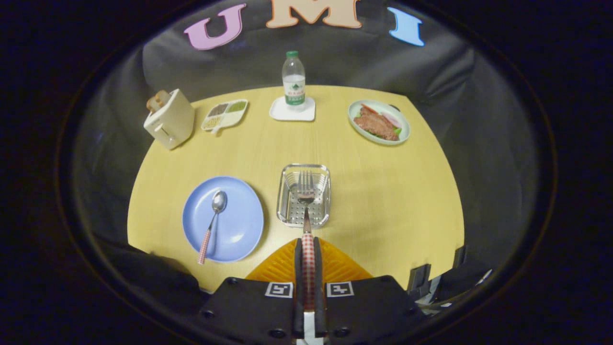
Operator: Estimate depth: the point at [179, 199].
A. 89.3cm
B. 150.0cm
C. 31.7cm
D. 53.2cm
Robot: C
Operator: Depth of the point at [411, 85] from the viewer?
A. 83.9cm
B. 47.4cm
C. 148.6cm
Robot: B
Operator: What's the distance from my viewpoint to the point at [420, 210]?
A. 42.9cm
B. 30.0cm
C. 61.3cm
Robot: B
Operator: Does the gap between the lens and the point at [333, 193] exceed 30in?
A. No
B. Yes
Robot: A
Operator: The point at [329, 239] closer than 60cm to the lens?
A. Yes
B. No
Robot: A
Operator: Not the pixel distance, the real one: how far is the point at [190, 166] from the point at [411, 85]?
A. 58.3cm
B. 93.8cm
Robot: B
